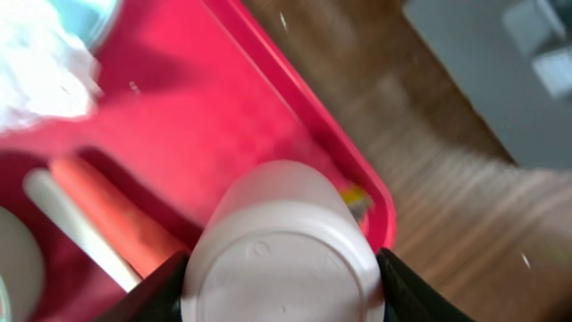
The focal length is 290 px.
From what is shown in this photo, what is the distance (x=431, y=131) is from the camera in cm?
21.1

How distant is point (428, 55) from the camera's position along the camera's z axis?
204 mm

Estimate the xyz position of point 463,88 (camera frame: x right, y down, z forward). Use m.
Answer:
(0.123, -0.051, 0.201)

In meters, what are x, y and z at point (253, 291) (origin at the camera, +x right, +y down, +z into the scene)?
(-0.009, 0.033, 0.074)

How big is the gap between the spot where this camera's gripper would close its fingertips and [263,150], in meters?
0.111

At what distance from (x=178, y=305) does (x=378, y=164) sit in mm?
171

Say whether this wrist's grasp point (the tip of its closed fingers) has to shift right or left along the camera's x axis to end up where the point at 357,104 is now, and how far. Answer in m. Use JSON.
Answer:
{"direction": "right", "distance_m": 0.051}

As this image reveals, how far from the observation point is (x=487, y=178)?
0.723ft

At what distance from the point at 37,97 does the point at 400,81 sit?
0.701 ft

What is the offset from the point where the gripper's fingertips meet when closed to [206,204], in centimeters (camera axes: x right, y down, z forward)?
(-5.3, -0.5, 10.2)

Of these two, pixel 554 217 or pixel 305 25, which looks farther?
pixel 554 217

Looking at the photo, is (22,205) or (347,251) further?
(22,205)

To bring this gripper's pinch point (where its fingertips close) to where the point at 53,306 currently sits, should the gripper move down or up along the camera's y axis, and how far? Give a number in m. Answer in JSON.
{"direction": "down", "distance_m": 0.063}

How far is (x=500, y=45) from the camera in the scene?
15.7cm

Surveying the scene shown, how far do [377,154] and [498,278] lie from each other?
0.146m

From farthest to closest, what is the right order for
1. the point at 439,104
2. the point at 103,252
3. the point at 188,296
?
the point at 439,104 > the point at 103,252 > the point at 188,296

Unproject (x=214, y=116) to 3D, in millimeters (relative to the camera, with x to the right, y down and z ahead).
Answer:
(-47, -30, 192)

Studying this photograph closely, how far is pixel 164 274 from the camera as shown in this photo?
7.1 centimetres

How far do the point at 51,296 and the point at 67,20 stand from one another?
177 millimetres

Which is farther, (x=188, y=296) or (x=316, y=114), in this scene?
(x=316, y=114)

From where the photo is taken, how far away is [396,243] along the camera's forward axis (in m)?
0.218

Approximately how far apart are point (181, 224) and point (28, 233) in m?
0.093

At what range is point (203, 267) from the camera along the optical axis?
0.075 m

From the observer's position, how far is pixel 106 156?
18.7 centimetres

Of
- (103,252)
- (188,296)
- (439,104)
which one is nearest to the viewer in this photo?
(188,296)

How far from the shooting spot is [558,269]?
23.6cm

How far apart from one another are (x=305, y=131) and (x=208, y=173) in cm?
7.1
